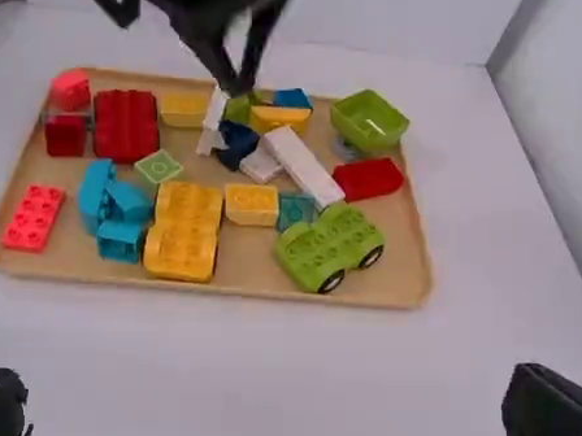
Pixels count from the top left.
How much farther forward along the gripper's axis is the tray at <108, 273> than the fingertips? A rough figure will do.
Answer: 28 cm from the fingertips.
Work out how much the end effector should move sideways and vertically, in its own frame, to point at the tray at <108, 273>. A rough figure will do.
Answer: Go 13 cm to the left and 16 cm down.
